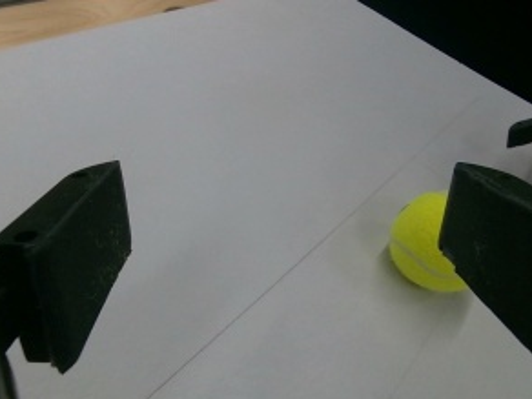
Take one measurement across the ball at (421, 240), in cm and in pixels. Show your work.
Real size ≈ 5.8 cm
Endpoints: (413, 200), (432, 290)
Apparent size = √((432 - 413)² + (290 - 200)²) = 92 px
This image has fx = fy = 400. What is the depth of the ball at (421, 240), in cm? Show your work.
Depth = focal length · real size / apparent size = 400 · 5.8 / 92 = 25.2 cm
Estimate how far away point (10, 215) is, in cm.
23.6
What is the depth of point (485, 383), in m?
0.24
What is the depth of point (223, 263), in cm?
25.1
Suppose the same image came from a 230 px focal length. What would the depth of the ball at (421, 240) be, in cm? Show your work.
Depth = focal length · real size / apparent size = 230 · 5.8 / 92 = 14.5 cm
